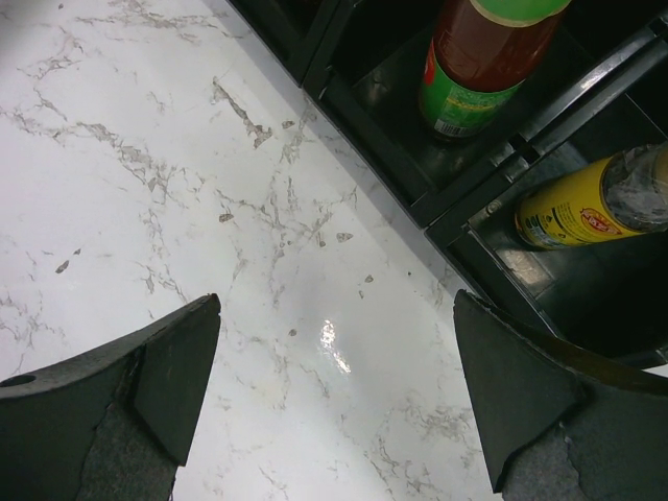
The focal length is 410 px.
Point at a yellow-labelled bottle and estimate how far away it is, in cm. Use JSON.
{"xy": [616, 198], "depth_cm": 16.4}
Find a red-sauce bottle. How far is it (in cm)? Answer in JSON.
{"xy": [487, 46], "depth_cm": 16.8}
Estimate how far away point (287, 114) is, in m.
0.292
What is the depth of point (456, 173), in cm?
27.7
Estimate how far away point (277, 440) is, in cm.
27.8
